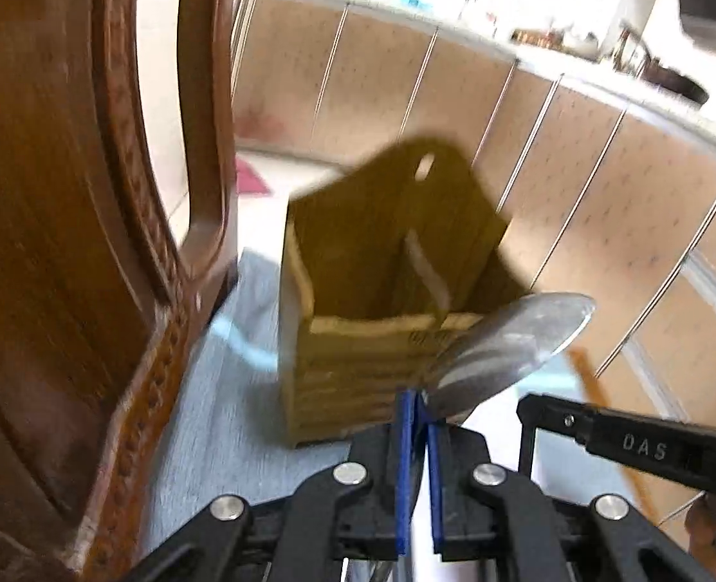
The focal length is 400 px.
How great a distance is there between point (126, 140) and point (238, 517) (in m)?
0.144

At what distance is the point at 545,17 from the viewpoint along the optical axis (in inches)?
49.05

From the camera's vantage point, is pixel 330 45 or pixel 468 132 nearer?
pixel 330 45

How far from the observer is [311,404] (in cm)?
21.1

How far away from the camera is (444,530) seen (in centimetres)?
6.4

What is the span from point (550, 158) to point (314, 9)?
106.9 centimetres

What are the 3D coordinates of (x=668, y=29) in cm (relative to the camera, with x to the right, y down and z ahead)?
(130.9, -119.7, 105.3)

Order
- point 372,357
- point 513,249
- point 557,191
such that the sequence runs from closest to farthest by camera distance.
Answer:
point 372,357 → point 557,191 → point 513,249

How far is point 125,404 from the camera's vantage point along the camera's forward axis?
0.467 ft

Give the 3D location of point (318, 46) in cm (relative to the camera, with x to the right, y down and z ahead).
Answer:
(-18.9, -97.3, 137.5)

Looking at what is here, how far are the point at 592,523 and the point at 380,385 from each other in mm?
160

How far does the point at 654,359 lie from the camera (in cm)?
64.2

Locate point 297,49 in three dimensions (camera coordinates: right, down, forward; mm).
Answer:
(-275, -966, 1379)

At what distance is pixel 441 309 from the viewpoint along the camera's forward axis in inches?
7.43

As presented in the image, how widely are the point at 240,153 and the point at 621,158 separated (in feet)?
4.858

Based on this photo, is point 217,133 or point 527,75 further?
point 527,75

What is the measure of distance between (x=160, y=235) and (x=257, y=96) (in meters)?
1.581

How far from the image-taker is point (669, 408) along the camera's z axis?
57.7 centimetres

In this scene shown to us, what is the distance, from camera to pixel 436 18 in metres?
1.298

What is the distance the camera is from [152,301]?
0.578 ft

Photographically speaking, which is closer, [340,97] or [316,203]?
[316,203]

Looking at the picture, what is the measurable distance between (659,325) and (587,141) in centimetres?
58.7

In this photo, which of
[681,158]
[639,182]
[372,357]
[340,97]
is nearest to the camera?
[372,357]
